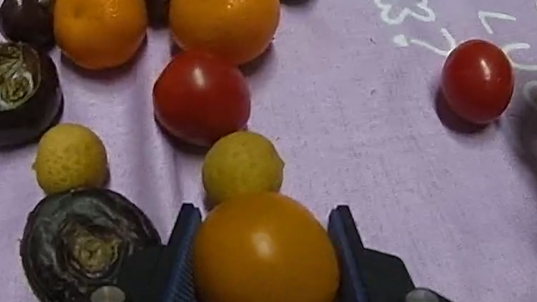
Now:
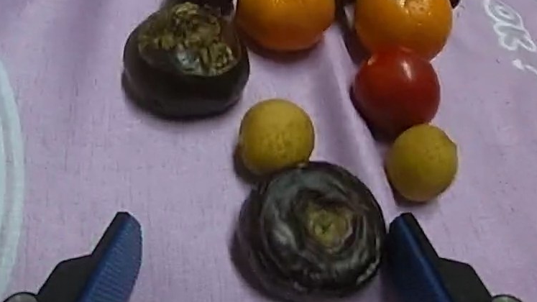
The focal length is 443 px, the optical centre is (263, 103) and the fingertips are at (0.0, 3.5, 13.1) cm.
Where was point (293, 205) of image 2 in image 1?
[61, 229]
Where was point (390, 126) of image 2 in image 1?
[194, 139]
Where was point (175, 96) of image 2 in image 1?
out of view
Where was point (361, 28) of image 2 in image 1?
[174, 33]
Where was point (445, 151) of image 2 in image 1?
[249, 161]
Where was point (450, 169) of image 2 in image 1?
[258, 180]
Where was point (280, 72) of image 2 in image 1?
[101, 90]
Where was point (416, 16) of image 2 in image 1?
[217, 13]
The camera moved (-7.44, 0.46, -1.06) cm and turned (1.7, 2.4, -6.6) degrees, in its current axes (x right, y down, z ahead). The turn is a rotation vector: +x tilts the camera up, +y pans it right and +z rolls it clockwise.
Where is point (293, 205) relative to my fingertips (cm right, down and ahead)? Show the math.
Same point in image 1: (61, 229)
Lens distortion: too large to triangulate
Depth by eye ≈ 11.3 cm
Right of the camera = (x − centre x) × depth ÷ focal length = (293 − 263) × 11.3 ÷ 443 = 0.8 cm
Down from the camera = (y − centre y) × depth ÷ focal length = (205 − 103) × 11.3 ÷ 443 = 2.6 cm
From the fingertips = (right, down, depth) − fingertips = (0.8, 2.6, 11.3) − (0.0, 3.5, 13.1) = (0.8, -0.9, -1.8) cm
Would closing now pinch that exact spot? maybe
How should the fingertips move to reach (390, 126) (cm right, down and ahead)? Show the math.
Same point in image 1: (194, 139)
Lens distortion: small
Corrected for the turn = (194, 139) rotated by (-1.7, -2.4, 6.6) degrees = (170, 143)
Parallax in x = 170 − 390 = -220 px
Pixels from centre = 170 − 263 = -93 px
Depth = (focal length × move right − pixels from centre × move ahead) ÷ parallax = (443 × (-7.44) − (-93) × (-1.06)) ÷ (-220) = (-3295.92 − 98.58) ÷ (-220) = -3394.5 ÷ (-220) = 15.4 cm
Right of the camera ≈ 4.6 cm
Down from the camera ≈ 0.8 cm
From the fingertips = (right, down, depth) − fingertips = (4.6, 0.8, 15.4) − (0.0, 3.5, 13.1) = (4.6, -2.7, 2.3) cm
Would closing now pinch that exact spot? no
